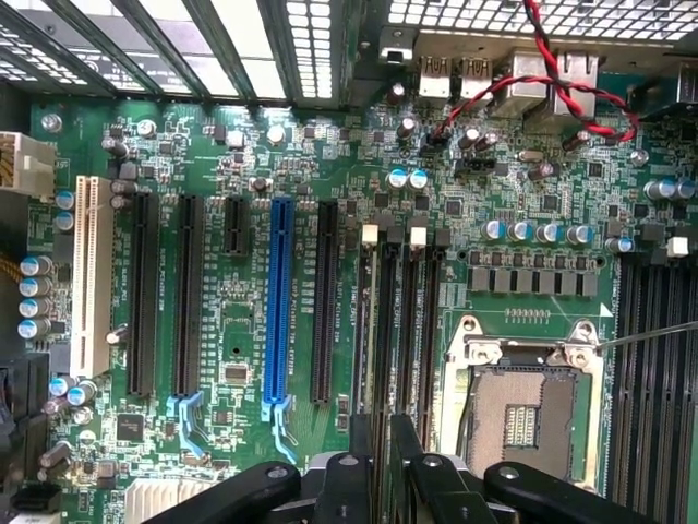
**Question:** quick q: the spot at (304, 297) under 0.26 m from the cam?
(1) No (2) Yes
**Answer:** 2

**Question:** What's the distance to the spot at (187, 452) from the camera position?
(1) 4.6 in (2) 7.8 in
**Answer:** 2

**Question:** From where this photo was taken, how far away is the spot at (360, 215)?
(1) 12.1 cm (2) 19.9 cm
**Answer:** 2

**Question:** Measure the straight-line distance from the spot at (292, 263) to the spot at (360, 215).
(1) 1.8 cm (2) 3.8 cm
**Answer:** 2

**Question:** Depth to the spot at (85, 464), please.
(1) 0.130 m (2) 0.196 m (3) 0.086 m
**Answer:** 2

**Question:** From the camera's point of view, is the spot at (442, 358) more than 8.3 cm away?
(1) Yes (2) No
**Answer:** 1

